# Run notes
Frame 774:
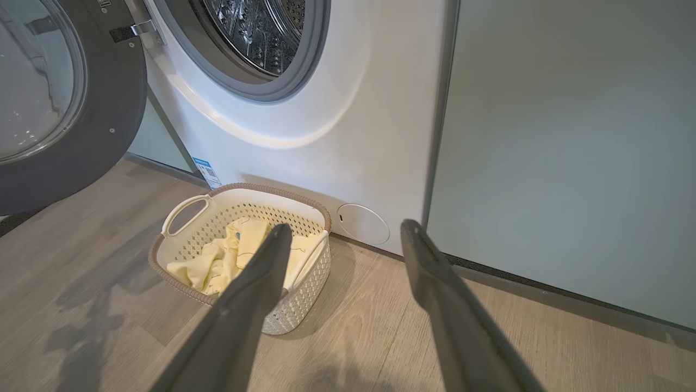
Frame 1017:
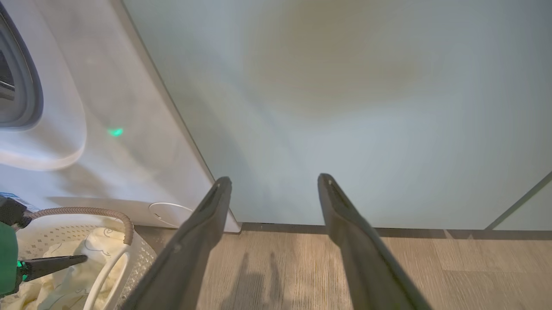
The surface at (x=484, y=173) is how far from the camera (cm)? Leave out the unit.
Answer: 23.2
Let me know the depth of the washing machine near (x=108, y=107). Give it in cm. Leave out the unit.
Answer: 21.7
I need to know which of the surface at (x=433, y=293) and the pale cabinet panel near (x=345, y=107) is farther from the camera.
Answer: surface at (x=433, y=293)
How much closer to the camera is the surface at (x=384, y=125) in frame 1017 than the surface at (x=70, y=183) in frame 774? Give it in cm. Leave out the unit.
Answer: 24.7
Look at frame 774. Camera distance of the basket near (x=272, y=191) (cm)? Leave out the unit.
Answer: 54.7
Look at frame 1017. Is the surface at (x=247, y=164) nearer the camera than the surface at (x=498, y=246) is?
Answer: Yes.
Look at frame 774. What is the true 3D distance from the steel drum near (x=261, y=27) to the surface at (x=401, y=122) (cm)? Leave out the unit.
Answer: 27.2
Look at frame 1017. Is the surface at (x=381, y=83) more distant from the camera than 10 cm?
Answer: Yes.
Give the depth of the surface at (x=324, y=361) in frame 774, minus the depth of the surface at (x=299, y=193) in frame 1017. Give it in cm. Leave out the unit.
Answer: 13.4
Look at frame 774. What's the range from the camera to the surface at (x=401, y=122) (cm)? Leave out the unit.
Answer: 33.5
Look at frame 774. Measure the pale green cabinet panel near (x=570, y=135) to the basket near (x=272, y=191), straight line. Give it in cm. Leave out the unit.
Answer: 47.6
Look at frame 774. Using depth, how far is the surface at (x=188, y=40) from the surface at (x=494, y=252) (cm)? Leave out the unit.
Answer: 61.0
